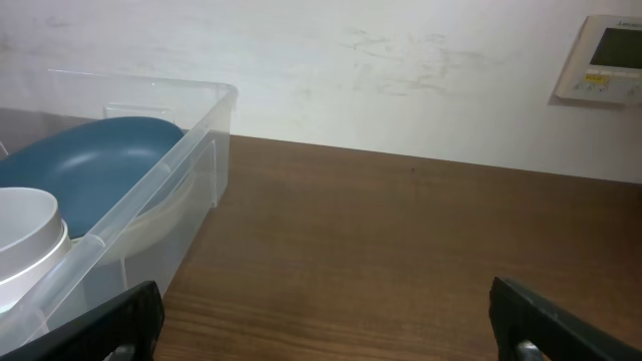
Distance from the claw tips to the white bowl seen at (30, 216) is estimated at 20 cm.
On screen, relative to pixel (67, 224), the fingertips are lower.
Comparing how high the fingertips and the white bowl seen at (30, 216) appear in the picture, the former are lower.
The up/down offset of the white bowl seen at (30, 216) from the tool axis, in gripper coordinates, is 3 cm down.
